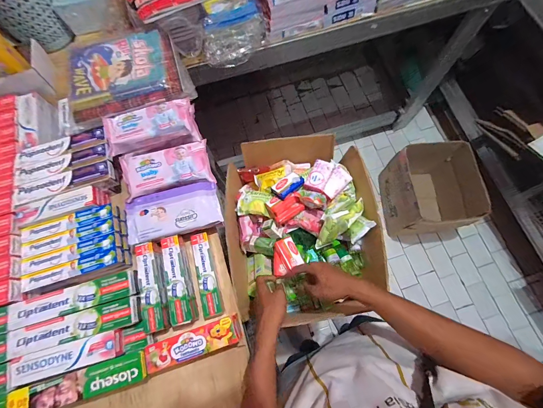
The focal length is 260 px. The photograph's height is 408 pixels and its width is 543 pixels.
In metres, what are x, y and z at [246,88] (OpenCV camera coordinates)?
(-0.149, -0.677, 1.549)

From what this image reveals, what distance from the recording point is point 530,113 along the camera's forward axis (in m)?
1.030

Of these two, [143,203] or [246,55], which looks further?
[246,55]

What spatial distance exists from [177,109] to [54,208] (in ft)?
1.099

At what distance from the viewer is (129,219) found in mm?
549

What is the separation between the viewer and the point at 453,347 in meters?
0.364

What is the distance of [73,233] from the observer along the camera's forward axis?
0.549 metres

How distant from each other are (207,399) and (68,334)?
0.907 ft

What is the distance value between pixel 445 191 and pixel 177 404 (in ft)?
4.574

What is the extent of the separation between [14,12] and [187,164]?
24.77 inches

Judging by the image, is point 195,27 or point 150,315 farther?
point 195,27

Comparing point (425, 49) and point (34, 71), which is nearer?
point (34, 71)

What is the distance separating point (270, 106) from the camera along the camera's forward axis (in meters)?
1.593

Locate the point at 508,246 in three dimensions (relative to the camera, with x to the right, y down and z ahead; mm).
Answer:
(1168, 210, 1299)

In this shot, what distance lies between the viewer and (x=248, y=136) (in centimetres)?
160.1

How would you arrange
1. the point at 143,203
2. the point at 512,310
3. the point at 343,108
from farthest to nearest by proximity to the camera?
the point at 343,108, the point at 512,310, the point at 143,203

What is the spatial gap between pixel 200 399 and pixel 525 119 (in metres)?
1.475

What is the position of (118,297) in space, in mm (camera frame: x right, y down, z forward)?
(-281, 172, 486)

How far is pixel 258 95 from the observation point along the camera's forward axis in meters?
1.575

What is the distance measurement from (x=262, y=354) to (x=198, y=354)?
0.384 ft

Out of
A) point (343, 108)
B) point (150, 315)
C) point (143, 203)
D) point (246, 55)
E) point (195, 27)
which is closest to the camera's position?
point (150, 315)

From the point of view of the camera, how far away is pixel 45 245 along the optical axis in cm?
54.4

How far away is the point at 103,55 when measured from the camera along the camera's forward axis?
2.022 ft
